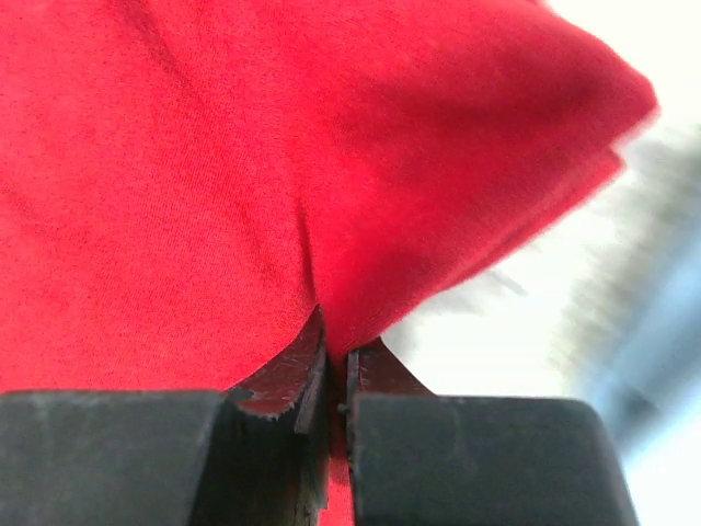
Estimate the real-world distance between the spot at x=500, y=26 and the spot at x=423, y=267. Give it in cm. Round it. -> around 8 cm
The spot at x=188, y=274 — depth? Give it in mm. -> around 168 mm
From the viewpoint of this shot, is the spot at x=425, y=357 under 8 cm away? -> no
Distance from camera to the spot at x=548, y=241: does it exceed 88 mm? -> yes
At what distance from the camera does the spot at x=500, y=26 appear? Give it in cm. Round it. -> around 14 cm
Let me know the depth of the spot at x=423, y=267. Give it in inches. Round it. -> around 5 in
